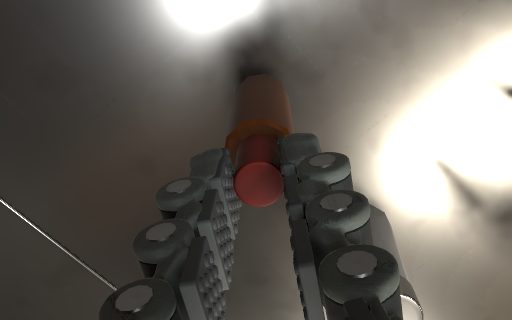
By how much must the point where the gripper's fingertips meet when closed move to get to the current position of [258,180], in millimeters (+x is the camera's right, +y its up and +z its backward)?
(0, 5, -8)

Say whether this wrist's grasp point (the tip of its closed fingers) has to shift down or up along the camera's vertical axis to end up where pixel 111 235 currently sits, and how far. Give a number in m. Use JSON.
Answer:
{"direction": "down", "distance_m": 0.033}

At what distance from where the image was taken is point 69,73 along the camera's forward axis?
0.248m

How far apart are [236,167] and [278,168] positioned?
0.048 ft

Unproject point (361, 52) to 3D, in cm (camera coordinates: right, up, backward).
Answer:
(5.3, 5.4, -24.2)

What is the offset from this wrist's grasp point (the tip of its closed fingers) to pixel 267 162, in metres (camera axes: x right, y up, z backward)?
(0.003, 0.011, -0.006)

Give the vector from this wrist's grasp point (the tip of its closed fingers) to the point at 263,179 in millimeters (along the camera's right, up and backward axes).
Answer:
(2, 5, -8)

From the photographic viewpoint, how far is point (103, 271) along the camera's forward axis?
11.74 inches

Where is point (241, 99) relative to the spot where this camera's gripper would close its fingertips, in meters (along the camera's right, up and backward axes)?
(-0.007, 0.038, -0.060)

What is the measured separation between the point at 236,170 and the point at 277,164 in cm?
1.4

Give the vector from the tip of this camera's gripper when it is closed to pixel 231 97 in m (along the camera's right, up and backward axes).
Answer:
(-0.014, 0.044, -0.103)

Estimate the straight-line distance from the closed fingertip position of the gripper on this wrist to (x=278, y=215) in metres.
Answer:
0.134

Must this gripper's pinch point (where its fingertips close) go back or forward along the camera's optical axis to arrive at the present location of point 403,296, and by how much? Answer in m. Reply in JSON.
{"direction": "forward", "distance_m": 0.061}

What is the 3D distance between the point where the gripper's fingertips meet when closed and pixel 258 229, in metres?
0.139

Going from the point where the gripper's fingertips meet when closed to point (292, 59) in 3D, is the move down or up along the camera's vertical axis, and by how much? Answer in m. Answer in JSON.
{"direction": "up", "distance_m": 0.062}

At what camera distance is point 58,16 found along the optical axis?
9.30 inches

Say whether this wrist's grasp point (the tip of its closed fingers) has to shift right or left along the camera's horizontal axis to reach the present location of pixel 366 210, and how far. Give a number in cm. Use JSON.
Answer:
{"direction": "right", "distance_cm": 2.4}

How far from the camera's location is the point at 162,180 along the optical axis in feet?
0.893

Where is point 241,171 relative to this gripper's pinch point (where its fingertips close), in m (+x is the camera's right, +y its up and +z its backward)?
(-0.005, 0.008, -0.007)

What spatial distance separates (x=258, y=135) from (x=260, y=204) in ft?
0.091
